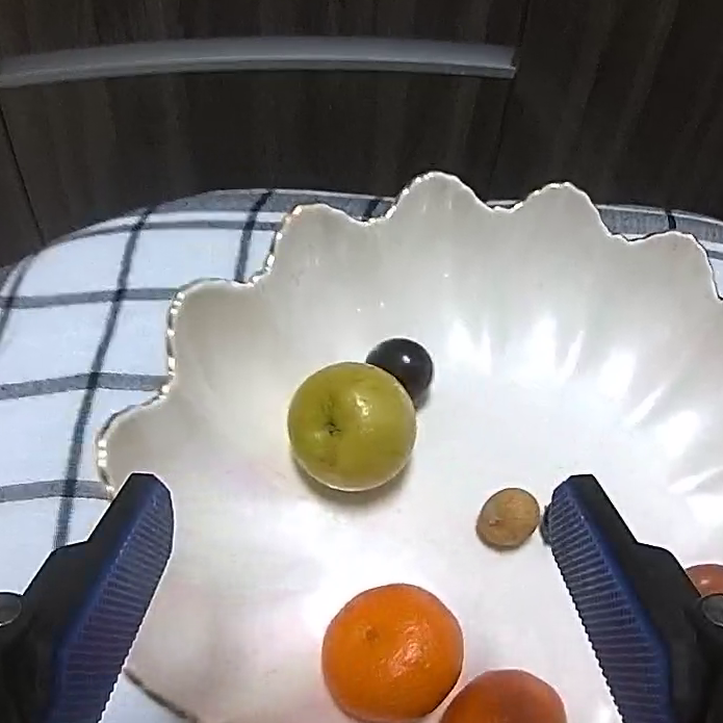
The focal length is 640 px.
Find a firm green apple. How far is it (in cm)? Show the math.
Position in the image: (351, 425)
Edges: (286, 427), (416, 427)
Apparent size = 416 - 286 = 130 px
Physical size ~ 4.7 cm
Depth = focal length * physical size / apparent size = 640 * 4.7 / 130 = 23.1 cm
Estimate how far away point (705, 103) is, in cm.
68.6
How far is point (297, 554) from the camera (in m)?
0.227
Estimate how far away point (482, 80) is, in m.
0.660
